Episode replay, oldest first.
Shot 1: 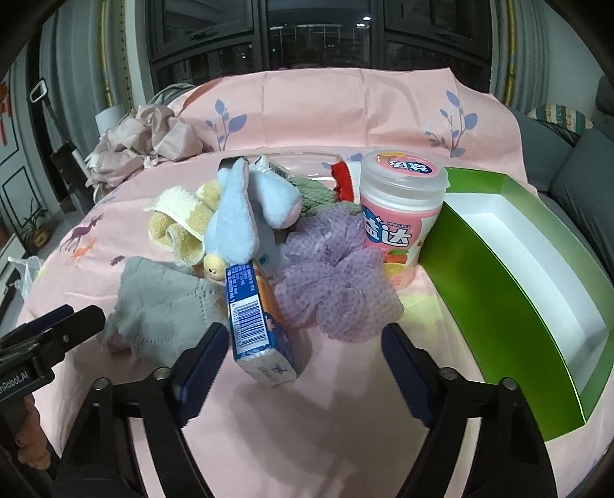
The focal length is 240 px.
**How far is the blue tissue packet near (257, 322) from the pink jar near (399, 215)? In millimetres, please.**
110 mm

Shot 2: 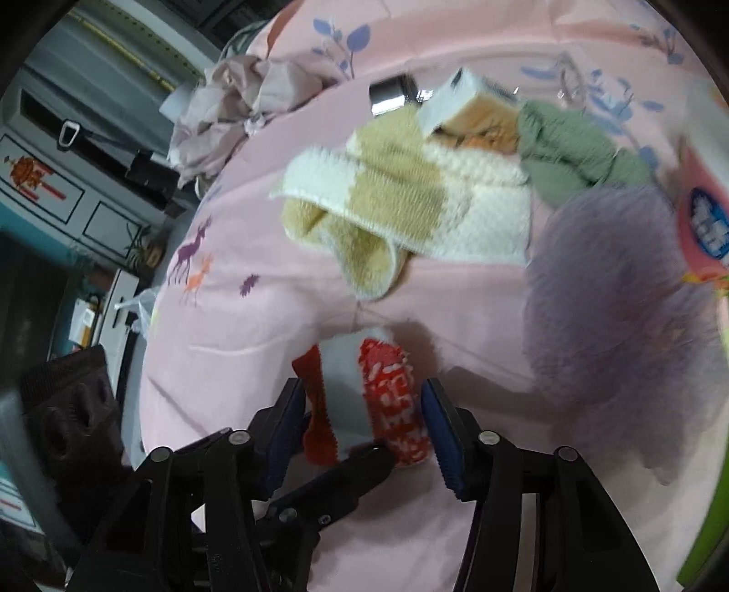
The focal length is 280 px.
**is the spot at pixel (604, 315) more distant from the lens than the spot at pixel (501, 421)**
No

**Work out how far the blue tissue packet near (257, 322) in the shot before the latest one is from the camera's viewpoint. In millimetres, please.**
125 mm

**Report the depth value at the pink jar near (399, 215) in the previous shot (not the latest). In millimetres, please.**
144 mm

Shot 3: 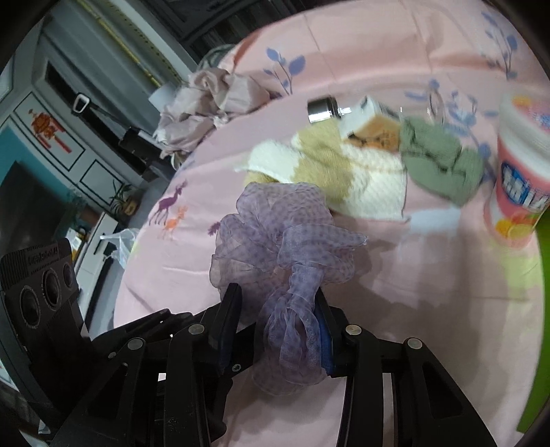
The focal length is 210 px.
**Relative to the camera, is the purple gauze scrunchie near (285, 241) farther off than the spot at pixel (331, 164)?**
No

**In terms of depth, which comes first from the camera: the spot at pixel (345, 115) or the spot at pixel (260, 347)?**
The spot at pixel (260, 347)

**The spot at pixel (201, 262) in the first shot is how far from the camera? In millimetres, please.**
226 mm

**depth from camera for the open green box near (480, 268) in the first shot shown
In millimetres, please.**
131 mm

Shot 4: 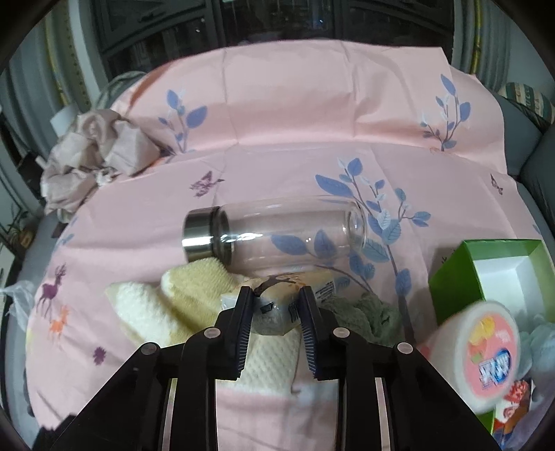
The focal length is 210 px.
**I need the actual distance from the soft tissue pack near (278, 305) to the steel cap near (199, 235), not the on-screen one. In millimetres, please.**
105 mm

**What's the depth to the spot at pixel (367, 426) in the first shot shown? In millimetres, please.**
121 mm

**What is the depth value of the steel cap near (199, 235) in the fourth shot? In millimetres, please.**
181 mm

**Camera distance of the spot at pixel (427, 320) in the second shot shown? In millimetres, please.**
149 mm

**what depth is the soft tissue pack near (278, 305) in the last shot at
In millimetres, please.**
111 mm

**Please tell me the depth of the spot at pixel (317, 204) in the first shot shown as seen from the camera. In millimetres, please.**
236 mm

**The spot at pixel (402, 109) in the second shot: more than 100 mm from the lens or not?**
Yes

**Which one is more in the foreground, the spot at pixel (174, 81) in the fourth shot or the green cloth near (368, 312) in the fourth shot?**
The green cloth near (368, 312) in the fourth shot

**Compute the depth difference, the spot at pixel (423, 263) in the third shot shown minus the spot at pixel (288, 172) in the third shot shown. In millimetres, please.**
-69 mm

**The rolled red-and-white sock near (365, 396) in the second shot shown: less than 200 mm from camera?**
Yes

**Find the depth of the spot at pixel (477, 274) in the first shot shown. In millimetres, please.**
134 mm

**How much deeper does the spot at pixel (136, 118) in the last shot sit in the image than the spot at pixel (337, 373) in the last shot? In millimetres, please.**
290 mm

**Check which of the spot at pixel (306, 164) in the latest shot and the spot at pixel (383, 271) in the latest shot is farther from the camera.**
The spot at pixel (306, 164) in the latest shot

